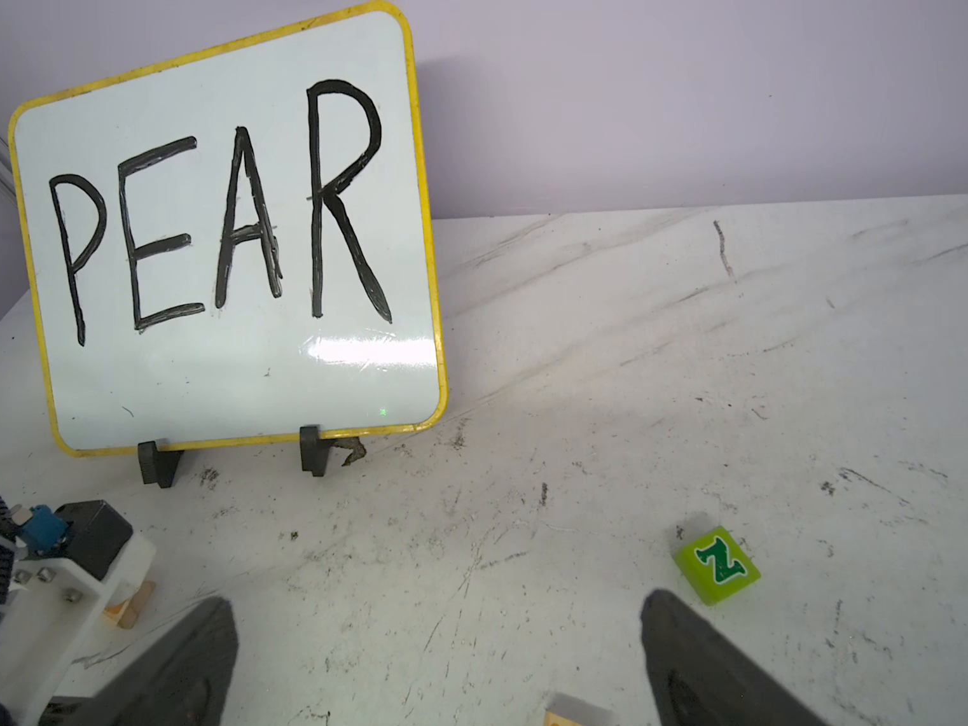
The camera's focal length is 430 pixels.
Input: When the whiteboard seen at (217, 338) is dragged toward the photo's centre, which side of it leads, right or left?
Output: right
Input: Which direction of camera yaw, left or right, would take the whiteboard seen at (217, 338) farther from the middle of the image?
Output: right
